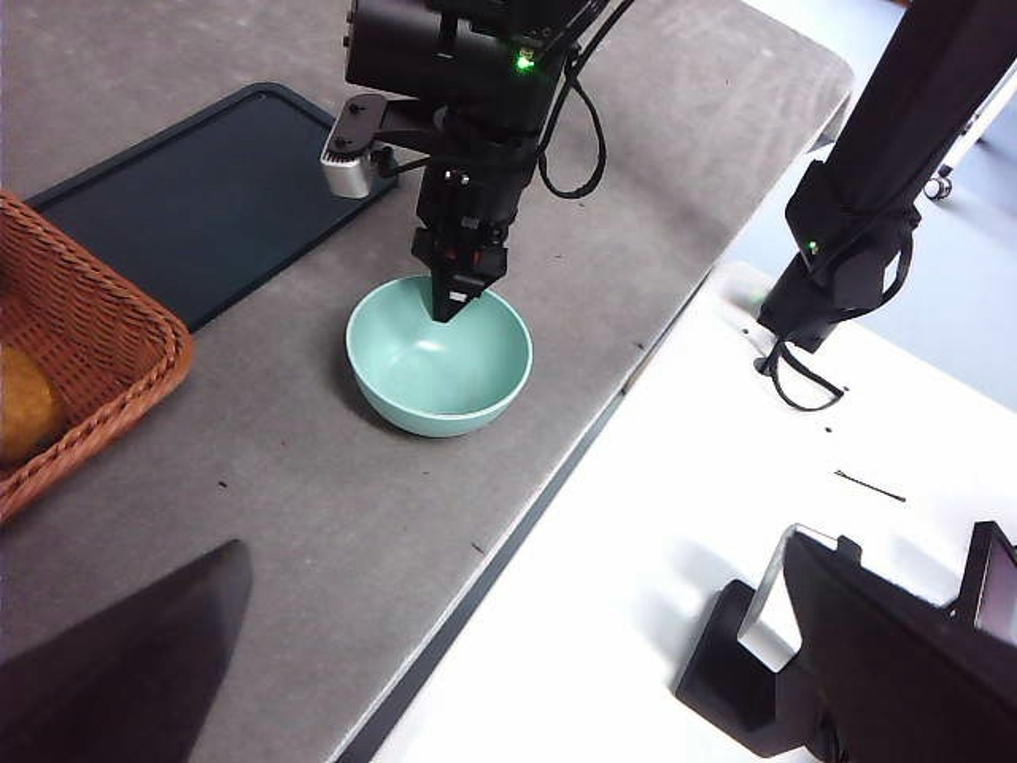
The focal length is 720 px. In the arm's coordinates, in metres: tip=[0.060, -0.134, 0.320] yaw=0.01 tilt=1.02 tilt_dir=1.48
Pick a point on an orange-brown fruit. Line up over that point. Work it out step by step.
Orange-brown fruit: at (26, 407)
Where the gripper would land: below the picture
Error right in the picture ≈ -0.226 m
Error up in the picture ≈ 0.173 m
Picture right, in the arm's axes = (cos(yaw), sin(yaw)) = (cos(0.01), sin(0.01)) = (1.000, 0.010)
Picture up, in the arm's axes = (-sin(yaw), cos(yaw)) = (-0.010, 1.000)
Move = error right × picture right + error up × picture up = -0.226 × (1.000, 0.010) + 0.173 × (-0.010, 1.000) = (-0.228, 0.171) m
Target = tip + move = (0.060, -0.134) + (-0.228, 0.171) = (-0.168, 0.037) m
Length of the move = √((-0.228)² + 0.171²) = 0.285 m
Lined up to begin with (within 0.02 m)? 0.285 ≥ 0.02, so no
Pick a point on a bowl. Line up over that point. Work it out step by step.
Bowl: at (437, 352)
Where the gripper would land: below the picture
Error right in the picture ≈ -0.013 m
Error up in the picture ≈ 0.281 m
Picture right, in the arm's axes = (cos(yaw), sin(yaw)) = (cos(0.01), sin(0.01)) = (1.000, 0.010)
Picture up, in the arm's axes = (-sin(yaw), cos(yaw)) = (-0.010, 1.000)
Move = error right × picture right + error up × picture up = -0.013 × (1.000, 0.010) + 0.281 × (-0.010, 1.000) = (-0.016, 0.281) m
Target = tip + move = (0.060, -0.134) + (-0.016, 0.281) = (0.044, 0.147) m
Length of the move = √((-0.016)² + 0.281²) = 0.281 m
Lined up to begin with (within 0.02 m)? 0.281 ≥ 0.02, so no
